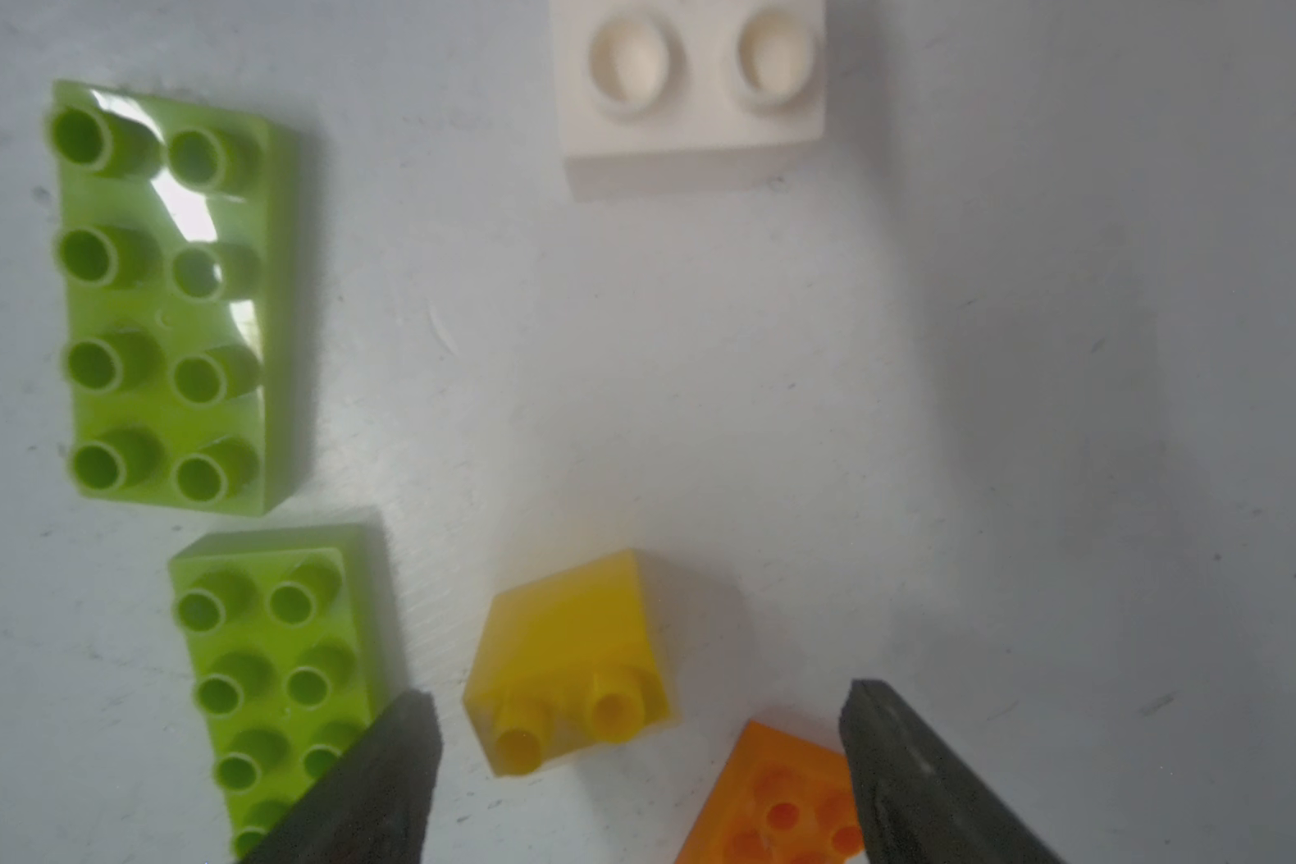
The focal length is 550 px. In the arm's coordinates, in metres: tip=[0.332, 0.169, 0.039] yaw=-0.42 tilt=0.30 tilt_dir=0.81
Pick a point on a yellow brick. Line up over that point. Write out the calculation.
Yellow brick: pixel (571, 671)
Going straight down, the gripper lands at: (610, 702)
Offset right in the image ≈ -0.007 m
Offset up in the image ≈ 0.008 m
Image right, in the arm's axes = (cos(yaw), sin(yaw)) = (cos(-0.42), sin(-0.42)) = (0.913, -0.408)
Image up, in the arm's axes = (-sin(yaw), cos(yaw)) = (0.408, 0.913)
Move = offset right × image right + offset up × image up = -0.007 × (0.913, -0.408) + 0.008 × (0.408, 0.913) = (-0.003, 0.010) m
New position = tip + move = (0.332, 0.169) + (-0.003, 0.010) = (0.329, 0.179) m
Length of the move = √((-0.003)² + 0.010²) = 0.010 m
Lined up before the move (within 0.02 m)? 0.010 < 0.02, so yes
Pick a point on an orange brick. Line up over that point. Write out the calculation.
Orange brick: pixel (777, 801)
Going straight down, the gripper lands at: (610, 702)
Offset right in the image ≈ 0.039 m
Offset up in the image ≈ -0.035 m
Image right, in the arm's axes = (cos(yaw), sin(yaw)) = (cos(-0.42), sin(-0.42)) = (0.913, -0.408)
Image up, in the arm's axes = (-sin(yaw), cos(yaw)) = (0.408, 0.913)
Move = offset right × image right + offset up × image up = 0.039 × (0.913, -0.408) + (-0.035) × (0.408, 0.913) = (0.021, -0.048) m
New position = tip + move = (0.332, 0.169) + (0.021, -0.048) = (0.353, 0.121) m
Length of the move = √(0.021² + (-0.048)²) = 0.052 m
Lined up before the move (within 0.02 m)? 0.052 ≥ 0.02, so no
